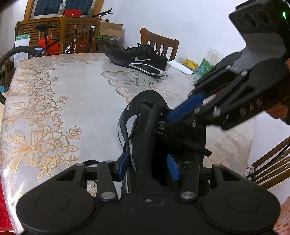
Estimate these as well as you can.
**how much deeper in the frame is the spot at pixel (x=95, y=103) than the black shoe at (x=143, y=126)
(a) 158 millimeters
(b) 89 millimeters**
a

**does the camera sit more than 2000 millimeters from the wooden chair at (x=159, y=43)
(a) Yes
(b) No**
b

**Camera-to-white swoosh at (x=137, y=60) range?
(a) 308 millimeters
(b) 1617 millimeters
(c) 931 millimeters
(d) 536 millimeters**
d

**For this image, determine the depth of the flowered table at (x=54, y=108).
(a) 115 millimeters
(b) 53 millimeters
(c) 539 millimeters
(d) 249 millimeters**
d

